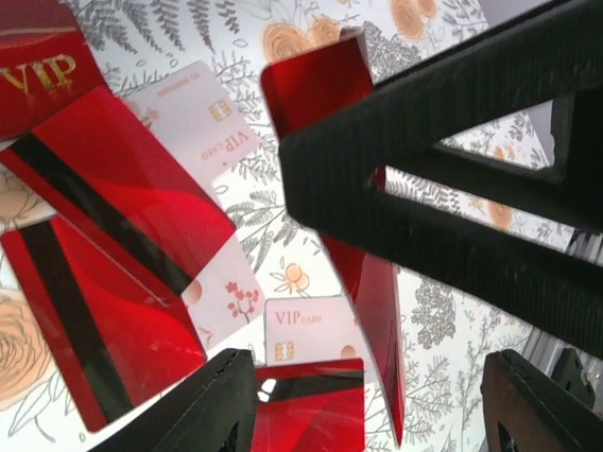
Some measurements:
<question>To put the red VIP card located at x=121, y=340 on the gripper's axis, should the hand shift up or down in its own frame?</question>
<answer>down</answer>
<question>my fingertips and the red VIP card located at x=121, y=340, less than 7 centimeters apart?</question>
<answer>no</answer>
